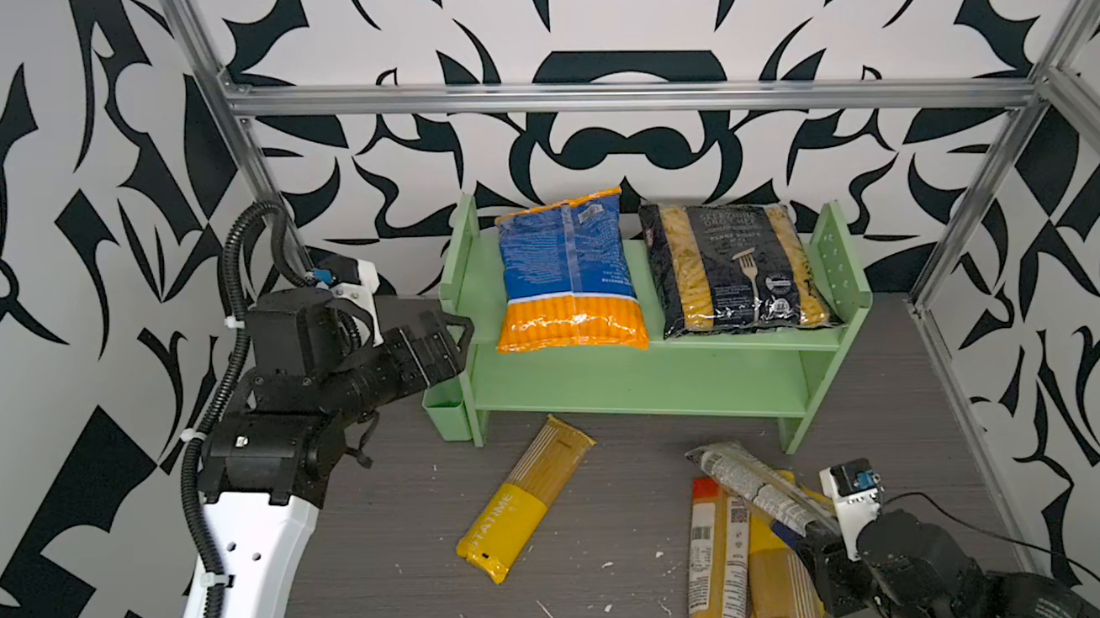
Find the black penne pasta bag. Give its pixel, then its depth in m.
(737, 267), 0.801 m
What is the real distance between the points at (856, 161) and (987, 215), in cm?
25.3
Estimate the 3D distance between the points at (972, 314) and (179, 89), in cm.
128.5
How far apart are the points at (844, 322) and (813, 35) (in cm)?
43.0
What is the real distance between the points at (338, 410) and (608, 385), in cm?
48.6
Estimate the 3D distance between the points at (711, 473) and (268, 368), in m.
0.561
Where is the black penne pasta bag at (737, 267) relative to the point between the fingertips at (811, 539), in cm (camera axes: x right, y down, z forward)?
-6.4, -31.9, 8.2
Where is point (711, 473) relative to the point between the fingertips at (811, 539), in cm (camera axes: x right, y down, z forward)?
-8.9, -5.2, 12.9
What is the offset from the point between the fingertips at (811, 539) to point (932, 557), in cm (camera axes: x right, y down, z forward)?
1.2, -5.2, -23.5
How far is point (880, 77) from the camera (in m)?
0.950
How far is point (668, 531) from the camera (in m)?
0.927
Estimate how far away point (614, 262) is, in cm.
81.3
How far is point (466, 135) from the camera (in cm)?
101.7
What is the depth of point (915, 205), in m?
1.126
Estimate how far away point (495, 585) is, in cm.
87.3
